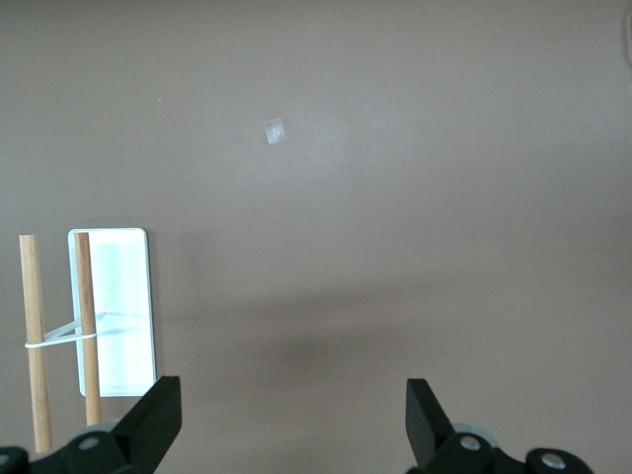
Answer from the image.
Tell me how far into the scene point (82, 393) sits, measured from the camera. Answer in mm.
Estimated at 543 millimetres.
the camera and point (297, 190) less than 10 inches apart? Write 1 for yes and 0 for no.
0
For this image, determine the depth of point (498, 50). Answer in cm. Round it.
It's 51 centimetres away.
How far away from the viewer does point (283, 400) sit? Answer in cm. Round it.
I'd estimate 55 centimetres.
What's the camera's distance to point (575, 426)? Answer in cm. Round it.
Maybe 55 centimetres.
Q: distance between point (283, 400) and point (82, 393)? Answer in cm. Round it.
Close to 29 centimetres.
